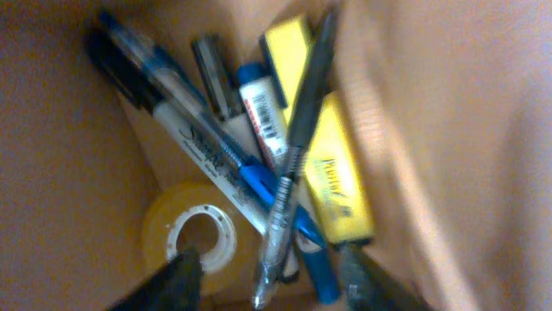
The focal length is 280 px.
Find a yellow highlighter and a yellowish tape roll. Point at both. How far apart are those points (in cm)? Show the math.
Yellow highlighter: at (332, 173), depth ≈ 13.4 cm
Yellowish tape roll: at (194, 219), depth ≈ 14.1 cm
Gap in the image plane ≈ 7.2 cm
Depth gap = 14.1 - 13.4 = 0.7 cm
Total distance = sqrt(gap in the image plane^2 + depth gap^2) = sqrt(7.2^2 + 0.7^2) = 7.2 cm
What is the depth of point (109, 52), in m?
0.133
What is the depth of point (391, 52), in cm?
12.5
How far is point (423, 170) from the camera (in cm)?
14.1
